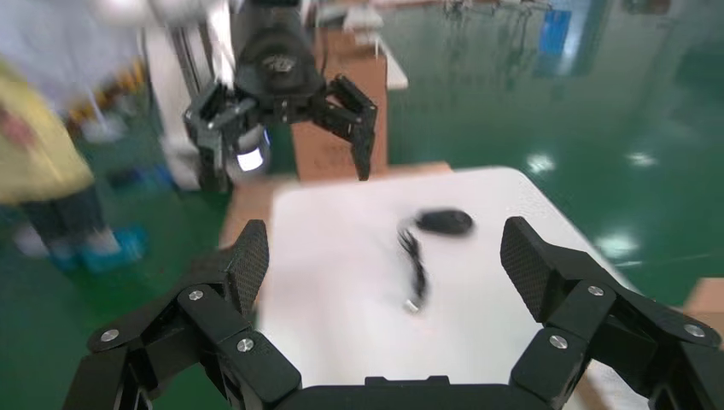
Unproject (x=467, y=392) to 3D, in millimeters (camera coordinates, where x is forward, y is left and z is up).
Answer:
(69, -19, -34)

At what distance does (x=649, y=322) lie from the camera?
0.091 meters

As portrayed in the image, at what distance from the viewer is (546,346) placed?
7.9 centimetres

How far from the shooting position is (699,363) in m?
0.078

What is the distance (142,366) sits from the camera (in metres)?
0.089

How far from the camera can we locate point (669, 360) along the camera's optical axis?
0.086 m

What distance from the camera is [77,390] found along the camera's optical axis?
0.073 metres

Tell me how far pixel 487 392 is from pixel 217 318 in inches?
2.45

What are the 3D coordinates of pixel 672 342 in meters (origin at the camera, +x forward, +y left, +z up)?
(0.086, -0.071, -0.031)

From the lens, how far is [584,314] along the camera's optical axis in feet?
0.292

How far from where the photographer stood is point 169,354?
3.68 inches

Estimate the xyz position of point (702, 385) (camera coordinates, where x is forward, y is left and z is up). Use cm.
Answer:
(7.5, -6.9, -3.6)

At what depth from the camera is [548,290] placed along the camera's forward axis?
0.115 m
